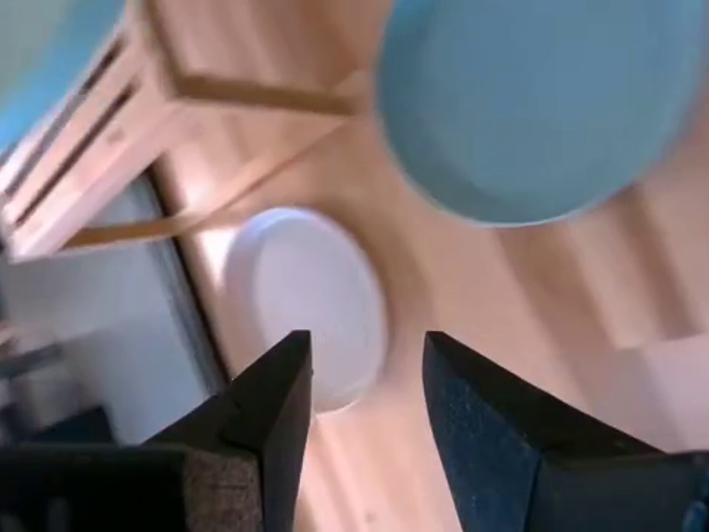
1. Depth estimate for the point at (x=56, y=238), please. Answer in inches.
14.3 in
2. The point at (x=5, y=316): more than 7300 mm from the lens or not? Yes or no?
no
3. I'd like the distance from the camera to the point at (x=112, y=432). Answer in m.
2.531 m
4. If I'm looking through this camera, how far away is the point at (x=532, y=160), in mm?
304 mm
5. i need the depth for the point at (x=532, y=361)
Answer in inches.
13.0 in
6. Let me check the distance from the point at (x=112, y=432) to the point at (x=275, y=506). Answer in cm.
292.6 cm
